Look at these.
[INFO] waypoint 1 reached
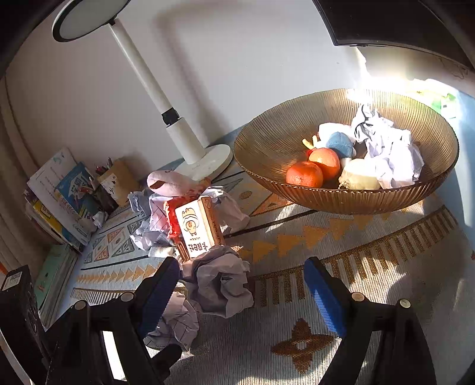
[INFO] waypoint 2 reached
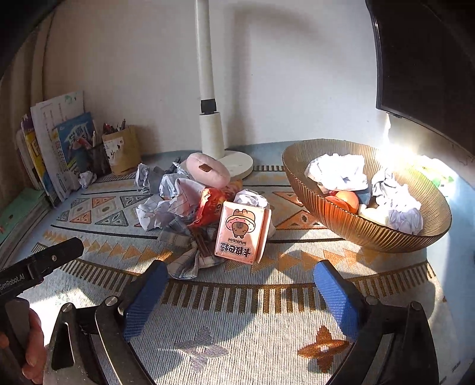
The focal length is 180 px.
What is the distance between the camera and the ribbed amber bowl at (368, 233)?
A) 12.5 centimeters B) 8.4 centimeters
A)
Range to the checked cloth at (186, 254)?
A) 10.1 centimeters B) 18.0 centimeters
B)
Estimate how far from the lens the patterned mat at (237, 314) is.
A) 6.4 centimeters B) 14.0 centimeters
B)
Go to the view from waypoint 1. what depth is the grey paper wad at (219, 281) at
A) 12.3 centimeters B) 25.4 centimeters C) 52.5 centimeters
A)
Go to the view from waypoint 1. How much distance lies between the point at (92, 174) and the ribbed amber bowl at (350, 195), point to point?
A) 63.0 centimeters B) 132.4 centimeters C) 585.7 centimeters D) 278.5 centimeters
A)
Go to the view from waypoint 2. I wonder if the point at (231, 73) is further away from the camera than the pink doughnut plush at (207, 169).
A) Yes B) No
A)
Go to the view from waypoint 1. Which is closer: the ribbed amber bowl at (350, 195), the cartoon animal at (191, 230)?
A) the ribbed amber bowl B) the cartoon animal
A)
